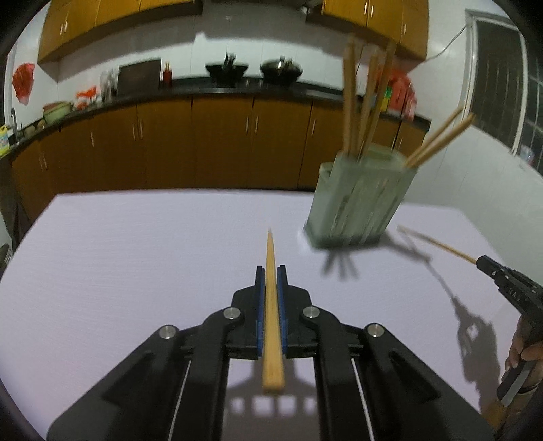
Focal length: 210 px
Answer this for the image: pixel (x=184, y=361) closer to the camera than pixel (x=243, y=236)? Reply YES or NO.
YES
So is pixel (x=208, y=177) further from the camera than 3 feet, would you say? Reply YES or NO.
YES
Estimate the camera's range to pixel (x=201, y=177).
Maybe 4.6 feet.
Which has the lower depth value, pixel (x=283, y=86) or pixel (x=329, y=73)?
I'd say pixel (x=283, y=86).
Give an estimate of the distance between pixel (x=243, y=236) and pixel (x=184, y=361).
Looks like 0.8 feet.
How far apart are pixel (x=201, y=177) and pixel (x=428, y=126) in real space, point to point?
The distance is about 6.6 feet.
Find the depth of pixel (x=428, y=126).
Roughly 4.5 feet from the viewpoint.
